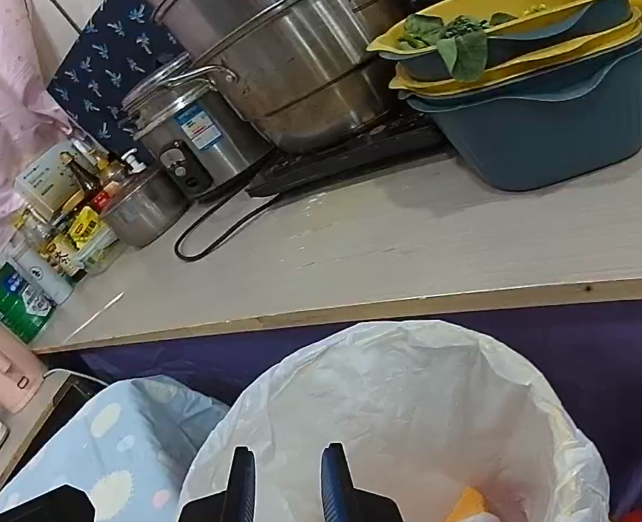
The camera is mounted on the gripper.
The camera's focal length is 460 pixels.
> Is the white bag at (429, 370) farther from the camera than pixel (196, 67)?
No
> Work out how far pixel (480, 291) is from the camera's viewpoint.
Somewhere near 28.4 cm.
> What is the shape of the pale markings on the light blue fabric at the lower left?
Round dots
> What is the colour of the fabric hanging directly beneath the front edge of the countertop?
Dark purple
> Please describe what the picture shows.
The picture shows a tilted view of a kitchen counter holding metal pots, bottles and stacked basins with leafy greens, with a white-lined bin below it and the two dark fingers of a gripper in the foreground.
